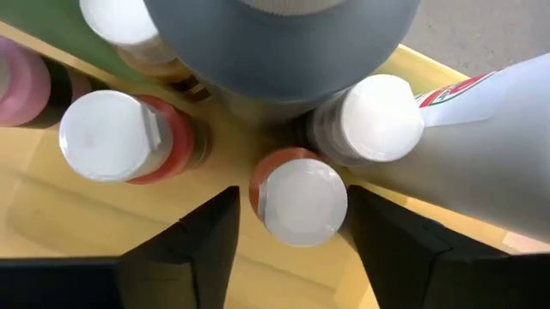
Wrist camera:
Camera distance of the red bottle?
Roughly 7.8 cm.

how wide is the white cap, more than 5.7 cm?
Nope

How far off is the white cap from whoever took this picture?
Approximately 8.1 cm.

